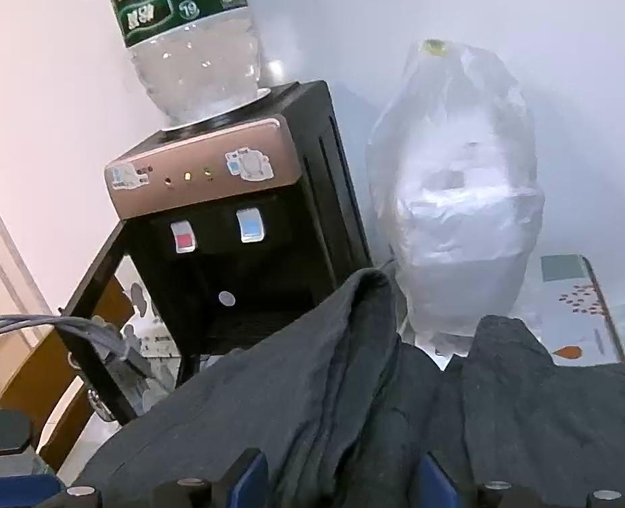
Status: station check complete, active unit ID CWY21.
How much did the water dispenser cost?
The photo can't tell me that.
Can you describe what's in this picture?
A black and copper-coloured water dispenser with a bottle on top stands beside a full translucent plastic bag against a pale wall, with dark grey fabric in front and parts of a gripper along the bottom edge.
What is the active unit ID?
CWY21
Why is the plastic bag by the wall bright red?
The plastic bag isn't red; it's whitish and translucent.
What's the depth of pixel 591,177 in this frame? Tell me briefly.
Pixel 591,177 appears at a camera distance of 28.4 inches.
